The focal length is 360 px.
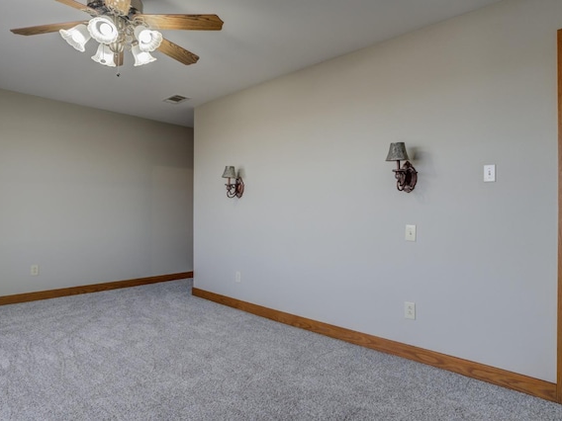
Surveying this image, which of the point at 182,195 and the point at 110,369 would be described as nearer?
the point at 110,369

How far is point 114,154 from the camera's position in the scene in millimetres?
4979

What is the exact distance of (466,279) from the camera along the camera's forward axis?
7.97ft

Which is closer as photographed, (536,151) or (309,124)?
(536,151)

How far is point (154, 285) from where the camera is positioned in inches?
206

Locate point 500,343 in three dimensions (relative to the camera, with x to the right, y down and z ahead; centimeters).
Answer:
(136, 83, 229)

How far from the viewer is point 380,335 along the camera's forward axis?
2.84 meters

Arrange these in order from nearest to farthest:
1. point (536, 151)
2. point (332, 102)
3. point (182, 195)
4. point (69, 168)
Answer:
point (536, 151) < point (332, 102) < point (69, 168) < point (182, 195)

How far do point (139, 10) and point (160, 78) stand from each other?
5.14ft

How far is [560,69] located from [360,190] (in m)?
1.43

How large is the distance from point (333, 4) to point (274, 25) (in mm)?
460

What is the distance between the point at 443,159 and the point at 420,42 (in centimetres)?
88

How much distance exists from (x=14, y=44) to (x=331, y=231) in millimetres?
3005

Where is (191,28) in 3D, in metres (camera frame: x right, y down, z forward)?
(-0.53, -1.07, 2.12)

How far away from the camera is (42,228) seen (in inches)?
170

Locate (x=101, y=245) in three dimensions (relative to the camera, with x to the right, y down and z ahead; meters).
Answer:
(-2.43, 0.48, 4.85)

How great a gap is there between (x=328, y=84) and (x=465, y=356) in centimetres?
236

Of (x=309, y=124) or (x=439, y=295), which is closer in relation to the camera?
(x=439, y=295)

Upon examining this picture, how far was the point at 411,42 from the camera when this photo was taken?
2701 millimetres

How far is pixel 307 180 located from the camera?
3.36 m

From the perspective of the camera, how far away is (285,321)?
3.50 metres

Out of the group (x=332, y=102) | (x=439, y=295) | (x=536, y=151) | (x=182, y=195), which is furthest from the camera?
(x=182, y=195)

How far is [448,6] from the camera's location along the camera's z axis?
7.70 ft
